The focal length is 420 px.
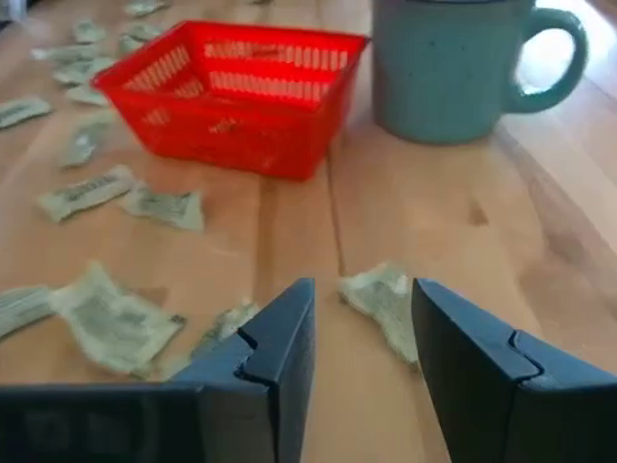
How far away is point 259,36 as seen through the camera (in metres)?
0.31

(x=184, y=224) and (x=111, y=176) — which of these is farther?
(x=111, y=176)

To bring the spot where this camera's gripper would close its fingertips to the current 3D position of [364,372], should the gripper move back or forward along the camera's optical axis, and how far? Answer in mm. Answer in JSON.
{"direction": "forward", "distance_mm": 68}

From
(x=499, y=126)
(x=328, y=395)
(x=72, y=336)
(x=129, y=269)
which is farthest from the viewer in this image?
(x=499, y=126)

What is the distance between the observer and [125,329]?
7.71 inches

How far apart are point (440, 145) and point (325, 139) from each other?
8.3 cm

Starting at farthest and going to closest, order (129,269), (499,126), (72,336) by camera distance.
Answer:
(499,126)
(129,269)
(72,336)

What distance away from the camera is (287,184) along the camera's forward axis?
0.27 m

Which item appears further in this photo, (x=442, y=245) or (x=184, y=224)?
(x=184, y=224)

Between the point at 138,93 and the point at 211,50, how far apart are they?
0.11 m

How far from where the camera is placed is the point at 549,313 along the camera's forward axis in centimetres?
18.8

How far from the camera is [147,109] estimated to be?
26.1 cm

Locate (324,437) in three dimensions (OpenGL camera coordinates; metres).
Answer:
(0.006, -0.079, -0.160)

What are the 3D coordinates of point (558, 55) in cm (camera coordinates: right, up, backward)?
(23.1, 16.2, -37.1)

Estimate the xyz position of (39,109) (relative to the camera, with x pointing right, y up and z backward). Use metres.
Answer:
(-0.221, 0.100, -0.356)

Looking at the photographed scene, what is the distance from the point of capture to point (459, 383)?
0.256 feet

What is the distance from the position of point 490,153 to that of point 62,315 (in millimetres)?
262

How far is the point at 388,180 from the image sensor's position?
0.26 meters

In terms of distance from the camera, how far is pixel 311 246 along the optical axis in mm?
230

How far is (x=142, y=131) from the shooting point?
0.928 feet

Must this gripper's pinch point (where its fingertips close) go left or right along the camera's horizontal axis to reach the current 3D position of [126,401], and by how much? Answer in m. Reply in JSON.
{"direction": "left", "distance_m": 0.032}

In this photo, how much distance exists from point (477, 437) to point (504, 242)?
171 mm

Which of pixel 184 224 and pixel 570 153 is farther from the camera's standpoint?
pixel 570 153

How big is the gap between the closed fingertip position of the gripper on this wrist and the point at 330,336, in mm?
87

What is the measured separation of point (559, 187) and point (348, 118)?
0.15 metres

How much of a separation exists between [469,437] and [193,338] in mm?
147

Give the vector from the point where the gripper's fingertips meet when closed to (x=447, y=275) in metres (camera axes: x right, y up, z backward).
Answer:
(0.054, -0.004, -0.100)
